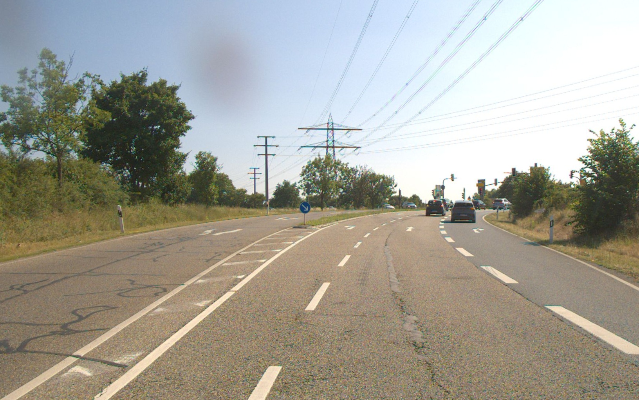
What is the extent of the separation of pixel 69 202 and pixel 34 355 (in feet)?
77.5

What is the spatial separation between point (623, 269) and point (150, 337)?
1181 centimetres

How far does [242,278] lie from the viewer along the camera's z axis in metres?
12.3

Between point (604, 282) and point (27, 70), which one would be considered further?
point (27, 70)

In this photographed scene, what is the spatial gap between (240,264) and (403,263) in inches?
155

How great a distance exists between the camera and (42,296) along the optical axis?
993 cm

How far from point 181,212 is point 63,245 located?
23.3m

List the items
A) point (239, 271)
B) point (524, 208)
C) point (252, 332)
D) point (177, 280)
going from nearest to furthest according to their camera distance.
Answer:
point (252, 332) → point (177, 280) → point (239, 271) → point (524, 208)

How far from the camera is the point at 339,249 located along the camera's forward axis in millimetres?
19836

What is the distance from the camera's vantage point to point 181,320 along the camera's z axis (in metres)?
8.04

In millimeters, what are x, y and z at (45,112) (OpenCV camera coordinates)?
(-12062, -3675, 28206)

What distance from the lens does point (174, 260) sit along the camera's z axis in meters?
15.8

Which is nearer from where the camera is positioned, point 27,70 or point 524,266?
point 524,266

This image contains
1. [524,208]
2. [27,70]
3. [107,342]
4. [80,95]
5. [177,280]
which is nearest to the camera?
[107,342]

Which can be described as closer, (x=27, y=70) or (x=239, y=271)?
(x=239, y=271)

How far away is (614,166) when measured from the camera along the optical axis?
2597cm

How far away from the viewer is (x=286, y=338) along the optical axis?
699 centimetres

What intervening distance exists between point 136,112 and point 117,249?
21.1m

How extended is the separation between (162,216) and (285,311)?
32433 mm

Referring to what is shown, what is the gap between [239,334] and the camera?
23.7 ft

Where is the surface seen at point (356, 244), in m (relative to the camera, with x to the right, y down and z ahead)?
(1.29, 1.46, 22.03)

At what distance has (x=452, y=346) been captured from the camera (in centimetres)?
669

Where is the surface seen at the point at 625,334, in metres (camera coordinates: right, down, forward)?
(3.57, 1.50, 7.28)
